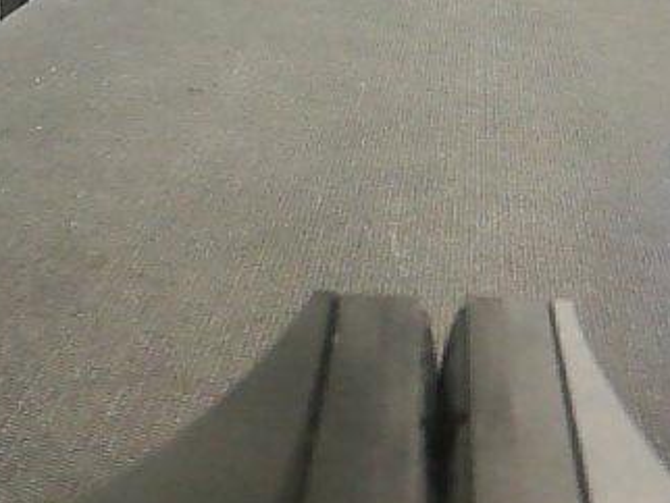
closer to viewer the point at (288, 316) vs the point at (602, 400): The point at (602, 400).
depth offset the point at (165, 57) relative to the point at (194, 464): 19.3in.
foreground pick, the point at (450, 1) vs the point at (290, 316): The point at (290, 316).
